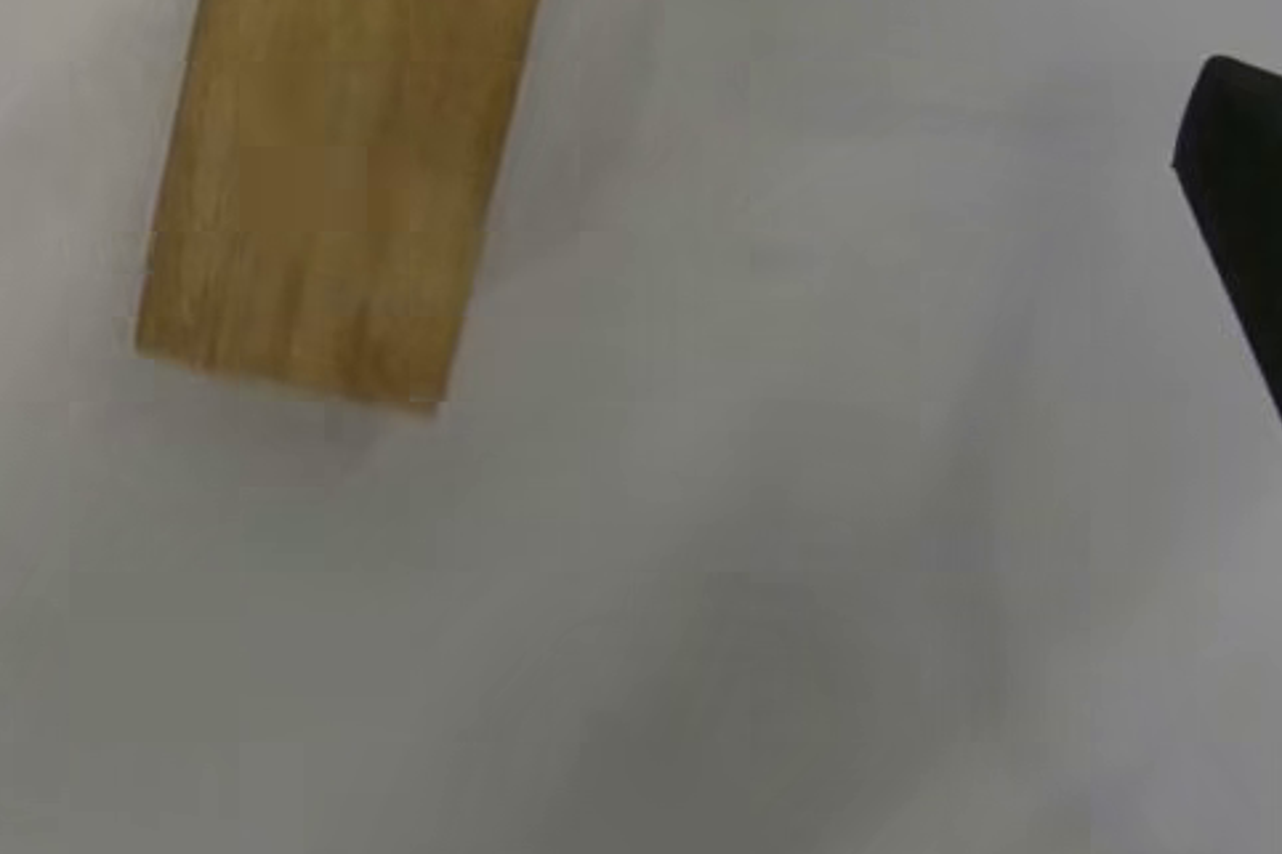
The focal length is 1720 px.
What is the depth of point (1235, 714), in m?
0.20
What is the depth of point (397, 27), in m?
0.15
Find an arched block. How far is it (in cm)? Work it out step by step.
Location: (363, 54)
Edge pixels: (192, 24), (521, 91)
Size in the image = √((521 - 192)² + (91 - 24)²) = 336 px
True size ≈ 3.0 cm
Distance from the camera = focal length · true size / size in the image = 1720 · 3.0 / 336 = 15.4 cm
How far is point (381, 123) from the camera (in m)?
0.15
